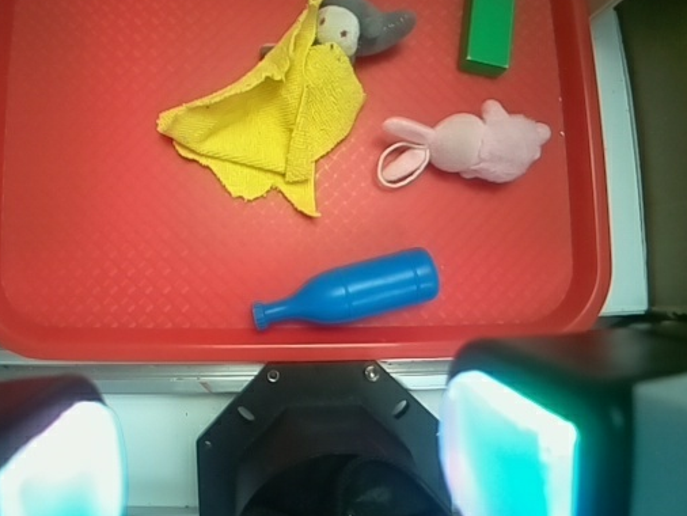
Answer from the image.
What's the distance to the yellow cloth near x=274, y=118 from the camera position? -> 26.7 cm.
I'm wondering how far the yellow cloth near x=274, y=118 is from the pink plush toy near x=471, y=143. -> 11.6 cm.
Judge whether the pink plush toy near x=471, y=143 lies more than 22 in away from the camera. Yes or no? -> No.
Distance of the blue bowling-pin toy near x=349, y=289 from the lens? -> 25.7 cm.
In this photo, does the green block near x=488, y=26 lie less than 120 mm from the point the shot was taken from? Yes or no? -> No.
